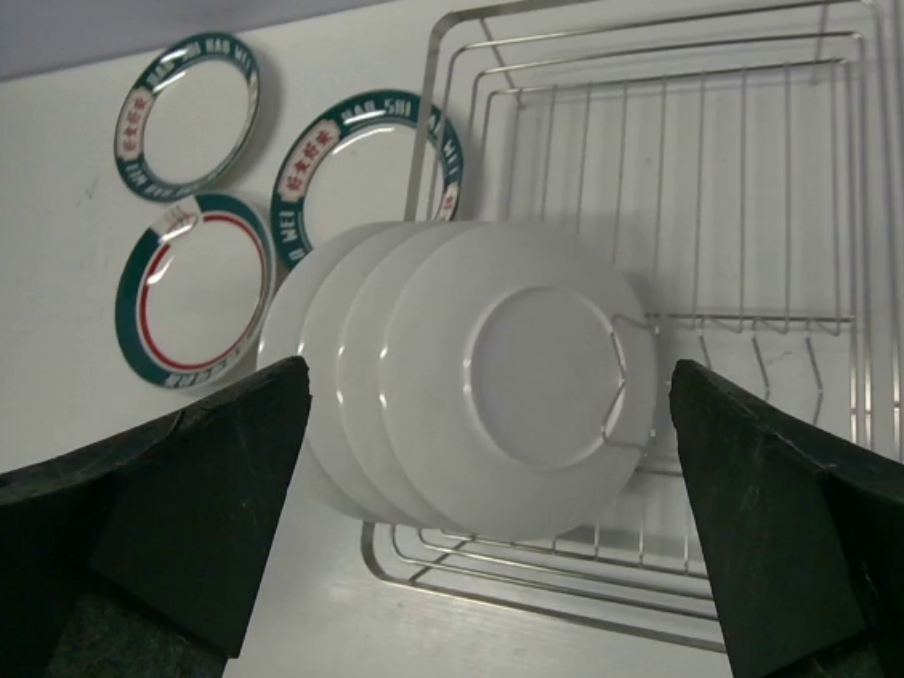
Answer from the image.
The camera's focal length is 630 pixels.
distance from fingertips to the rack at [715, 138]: 398 mm
